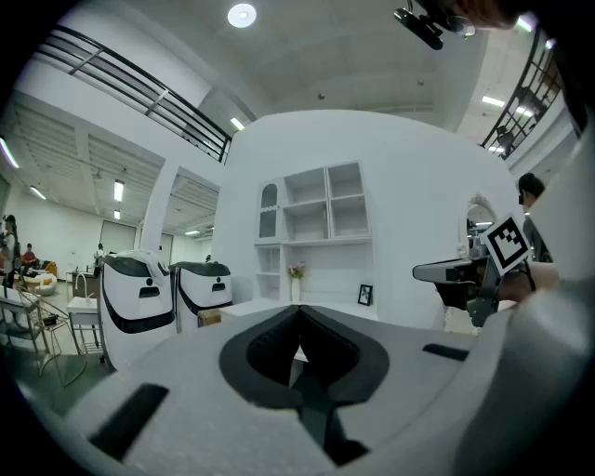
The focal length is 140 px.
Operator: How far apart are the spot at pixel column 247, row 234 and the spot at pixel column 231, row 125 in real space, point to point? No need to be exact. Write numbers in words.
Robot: one hundred eighty-six inches
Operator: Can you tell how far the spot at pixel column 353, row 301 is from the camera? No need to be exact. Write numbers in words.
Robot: forty-two inches
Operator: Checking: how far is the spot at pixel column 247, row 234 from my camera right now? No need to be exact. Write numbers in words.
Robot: sixty-six inches
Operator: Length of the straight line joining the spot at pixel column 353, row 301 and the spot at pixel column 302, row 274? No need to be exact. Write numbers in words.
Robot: nineteen inches
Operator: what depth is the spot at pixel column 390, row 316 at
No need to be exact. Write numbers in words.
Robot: thirty-six inches
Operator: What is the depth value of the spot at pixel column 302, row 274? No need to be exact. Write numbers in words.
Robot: forty-seven inches
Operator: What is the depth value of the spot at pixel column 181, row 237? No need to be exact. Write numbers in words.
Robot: two hundred thirty-one inches
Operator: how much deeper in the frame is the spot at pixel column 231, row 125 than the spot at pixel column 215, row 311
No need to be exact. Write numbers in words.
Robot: one hundred fourteen inches
